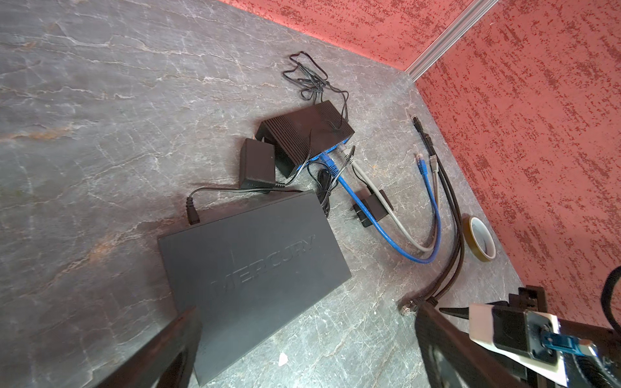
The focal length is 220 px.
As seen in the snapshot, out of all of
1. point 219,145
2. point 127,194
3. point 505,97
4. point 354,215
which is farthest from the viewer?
point 505,97

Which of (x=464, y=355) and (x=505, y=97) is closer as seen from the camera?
(x=464, y=355)

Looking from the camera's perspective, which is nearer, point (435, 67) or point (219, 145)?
point (219, 145)

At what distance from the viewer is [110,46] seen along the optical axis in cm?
23.1

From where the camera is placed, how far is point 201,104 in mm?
260

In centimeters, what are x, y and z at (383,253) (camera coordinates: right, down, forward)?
(10.8, 8.3, 31.6)

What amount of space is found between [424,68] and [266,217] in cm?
73.8

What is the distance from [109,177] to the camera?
0.185 meters

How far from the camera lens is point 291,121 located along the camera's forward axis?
287mm

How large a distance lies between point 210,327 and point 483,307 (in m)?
0.227

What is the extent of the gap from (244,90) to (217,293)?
9.69 inches

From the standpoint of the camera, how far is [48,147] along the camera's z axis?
6.79 inches

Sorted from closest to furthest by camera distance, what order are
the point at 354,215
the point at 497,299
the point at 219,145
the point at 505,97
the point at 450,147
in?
the point at 219,145
the point at 354,215
the point at 497,299
the point at 505,97
the point at 450,147

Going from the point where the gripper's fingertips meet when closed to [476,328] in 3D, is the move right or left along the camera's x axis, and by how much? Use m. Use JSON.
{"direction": "right", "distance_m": 0.147}

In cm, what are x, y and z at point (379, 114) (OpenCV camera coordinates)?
(15.5, -15.8, 47.8)

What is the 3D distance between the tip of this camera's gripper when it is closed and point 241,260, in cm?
11.0

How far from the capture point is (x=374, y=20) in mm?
510

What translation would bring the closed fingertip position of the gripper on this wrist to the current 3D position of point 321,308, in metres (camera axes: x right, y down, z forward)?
(0.016, 0.066, 0.142)

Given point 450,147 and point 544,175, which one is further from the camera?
point 450,147

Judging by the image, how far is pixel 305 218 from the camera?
0.239 meters

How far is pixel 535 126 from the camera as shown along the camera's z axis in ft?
1.696

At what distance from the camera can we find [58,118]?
0.183 m

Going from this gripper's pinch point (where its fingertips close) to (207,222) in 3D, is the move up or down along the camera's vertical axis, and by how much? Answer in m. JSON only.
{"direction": "up", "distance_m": 0.027}

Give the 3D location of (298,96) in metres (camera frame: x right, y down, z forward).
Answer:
(-0.016, -0.146, 0.359)

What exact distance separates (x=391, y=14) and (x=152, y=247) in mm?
636

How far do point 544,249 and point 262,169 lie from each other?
0.695m

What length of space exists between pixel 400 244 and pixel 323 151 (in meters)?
0.185
